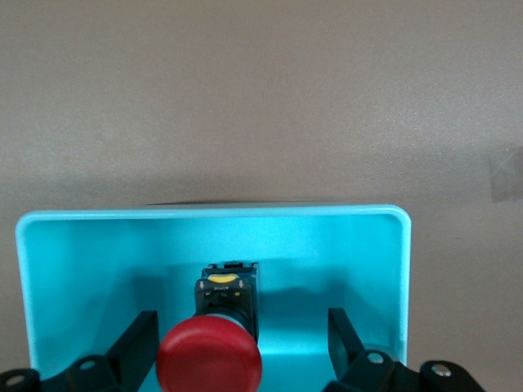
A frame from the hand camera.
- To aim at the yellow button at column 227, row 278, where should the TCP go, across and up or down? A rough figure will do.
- 7 mm to the left and 27 mm up should do it.
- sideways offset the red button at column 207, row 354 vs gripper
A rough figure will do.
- Around 10 mm to the left.
